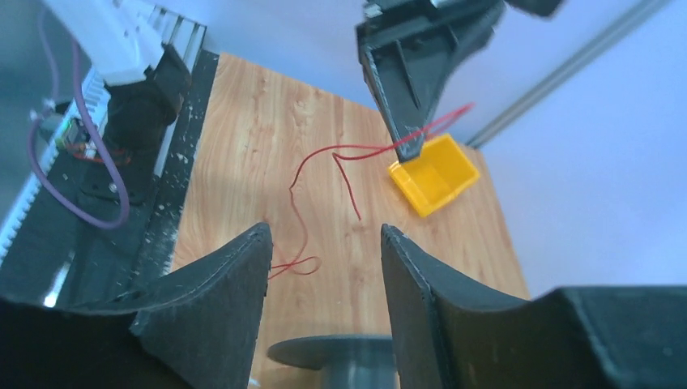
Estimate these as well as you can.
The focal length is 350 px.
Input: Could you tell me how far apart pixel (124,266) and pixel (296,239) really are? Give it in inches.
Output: 9.0 inches
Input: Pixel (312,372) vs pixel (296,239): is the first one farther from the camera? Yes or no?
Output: no
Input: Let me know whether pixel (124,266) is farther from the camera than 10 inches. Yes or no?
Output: yes
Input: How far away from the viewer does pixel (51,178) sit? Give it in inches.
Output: 16.0 inches
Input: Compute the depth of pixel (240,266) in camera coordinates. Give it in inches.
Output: 4.0 inches
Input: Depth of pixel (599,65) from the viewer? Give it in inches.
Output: 28.5 inches
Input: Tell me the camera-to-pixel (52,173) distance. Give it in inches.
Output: 16.1 inches
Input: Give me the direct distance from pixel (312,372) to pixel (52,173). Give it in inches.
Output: 15.7 inches
